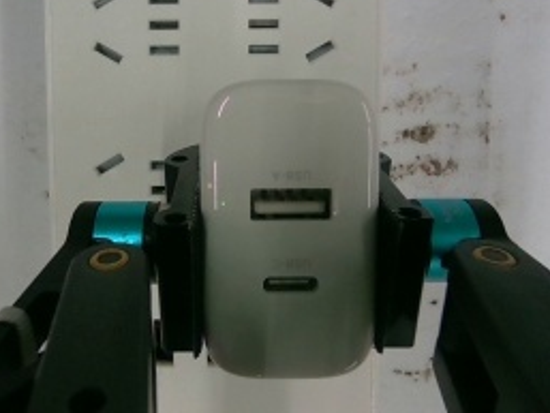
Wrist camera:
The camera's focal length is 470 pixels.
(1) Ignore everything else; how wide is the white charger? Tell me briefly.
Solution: Around 3 cm across.
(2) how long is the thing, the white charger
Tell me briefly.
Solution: Probably 5 cm.
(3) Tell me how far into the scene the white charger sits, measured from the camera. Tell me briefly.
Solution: The camera is 8 cm from the white charger.
